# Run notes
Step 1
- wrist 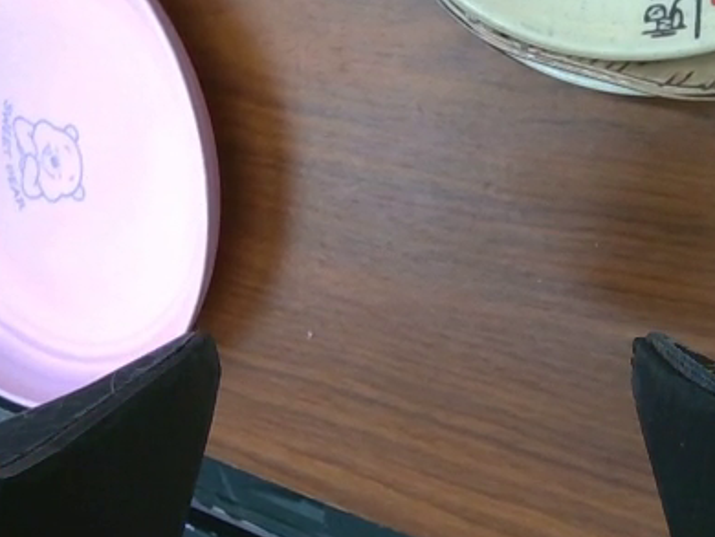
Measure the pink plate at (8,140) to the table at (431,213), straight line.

distance from the pink plate at (8,140) to the table at (431,213) is roughly 0.188 meters

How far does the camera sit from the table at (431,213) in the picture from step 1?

The range from the camera to the table at (431,213) in the picture from step 1 is 0.233 meters.

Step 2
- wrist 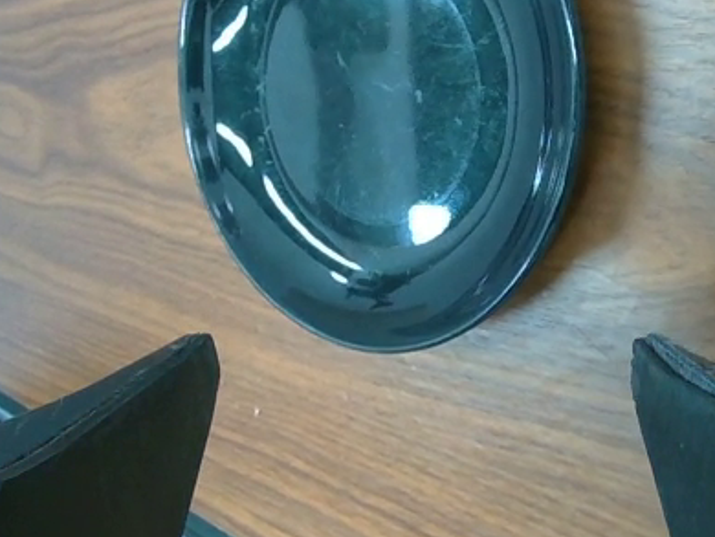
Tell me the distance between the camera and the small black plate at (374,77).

From the viewpoint of this photo, the small black plate at (374,77) is 0.215 meters away.

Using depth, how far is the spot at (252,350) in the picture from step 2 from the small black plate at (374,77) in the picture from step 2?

The spot at (252,350) in the picture from step 2 and the small black plate at (374,77) in the picture from step 2 are 0.127 meters apart.

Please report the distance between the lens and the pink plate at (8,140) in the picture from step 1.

The range from the camera to the pink plate at (8,140) in the picture from step 1 is 0.310 meters.

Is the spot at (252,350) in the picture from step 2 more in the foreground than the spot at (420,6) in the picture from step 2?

no

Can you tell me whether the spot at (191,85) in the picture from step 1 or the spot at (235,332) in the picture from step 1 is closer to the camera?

In the depth comparison of the spot at (191,85) in the picture from step 1 and the spot at (235,332) in the picture from step 1, the closer one is the spot at (191,85) in the picture from step 1.

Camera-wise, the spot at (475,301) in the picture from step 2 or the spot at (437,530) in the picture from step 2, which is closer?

Of the spot at (475,301) in the picture from step 2 and the spot at (437,530) in the picture from step 2, the one in front from the camera's view is the spot at (475,301) in the picture from step 2.

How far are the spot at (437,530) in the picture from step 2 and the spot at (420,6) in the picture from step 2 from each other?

Taking depth into account, the spot at (437,530) in the picture from step 2 and the spot at (420,6) in the picture from step 2 are 0.169 meters apart.

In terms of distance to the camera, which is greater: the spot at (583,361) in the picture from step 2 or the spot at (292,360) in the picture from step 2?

Seen from the camera, of the spot at (583,361) in the picture from step 2 and the spot at (292,360) in the picture from step 2 the further one is the spot at (292,360) in the picture from step 2.

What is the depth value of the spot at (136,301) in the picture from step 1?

The camera sees the spot at (136,301) in the picture from step 1 at a depth of 0.300 meters.

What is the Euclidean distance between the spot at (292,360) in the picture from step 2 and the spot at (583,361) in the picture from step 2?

The spot at (292,360) in the picture from step 2 and the spot at (583,361) in the picture from step 2 sit about 0.121 meters from each other.

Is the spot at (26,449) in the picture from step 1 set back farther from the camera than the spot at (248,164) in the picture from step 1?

no

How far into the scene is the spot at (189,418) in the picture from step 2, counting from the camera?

The camera sees the spot at (189,418) in the picture from step 2 at a depth of 0.137 meters.

